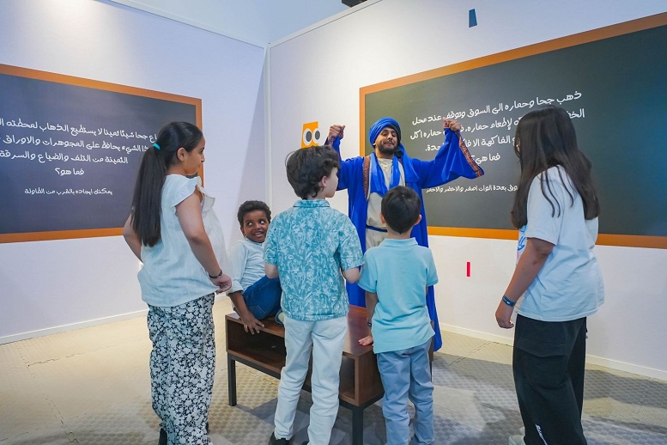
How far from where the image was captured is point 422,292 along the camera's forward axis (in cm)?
152

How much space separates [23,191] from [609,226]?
402 cm

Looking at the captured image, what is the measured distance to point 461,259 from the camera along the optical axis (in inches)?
123

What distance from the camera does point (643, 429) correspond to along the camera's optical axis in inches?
71.6

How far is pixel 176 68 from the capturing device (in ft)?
12.7

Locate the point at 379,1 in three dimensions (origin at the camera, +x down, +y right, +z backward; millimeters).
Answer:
(-1885, 395, -3506)

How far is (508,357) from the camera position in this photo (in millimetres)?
2641

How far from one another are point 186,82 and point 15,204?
1.79 metres

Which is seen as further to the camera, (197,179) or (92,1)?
(92,1)

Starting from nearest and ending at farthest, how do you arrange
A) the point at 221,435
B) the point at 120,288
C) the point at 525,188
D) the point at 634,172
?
1. the point at 525,188
2. the point at 221,435
3. the point at 634,172
4. the point at 120,288

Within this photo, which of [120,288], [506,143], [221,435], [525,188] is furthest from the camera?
[120,288]

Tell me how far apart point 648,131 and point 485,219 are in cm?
107

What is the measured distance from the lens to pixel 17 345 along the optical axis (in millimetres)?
2963

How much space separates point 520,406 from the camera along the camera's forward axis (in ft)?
4.80

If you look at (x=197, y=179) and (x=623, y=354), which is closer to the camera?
(x=197, y=179)

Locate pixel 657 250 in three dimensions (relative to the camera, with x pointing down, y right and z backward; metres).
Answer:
(0.16, 1.83, -2.32)

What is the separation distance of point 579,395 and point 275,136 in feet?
12.4

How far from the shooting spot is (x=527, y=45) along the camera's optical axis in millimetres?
2746

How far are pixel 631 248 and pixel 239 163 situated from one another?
349 centimetres

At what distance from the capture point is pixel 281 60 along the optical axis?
4441 mm

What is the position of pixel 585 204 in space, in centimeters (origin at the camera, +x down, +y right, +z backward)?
(-6, 80, -131)

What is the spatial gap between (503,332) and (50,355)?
10.3 feet

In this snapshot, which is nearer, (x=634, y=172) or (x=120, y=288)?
(x=634, y=172)
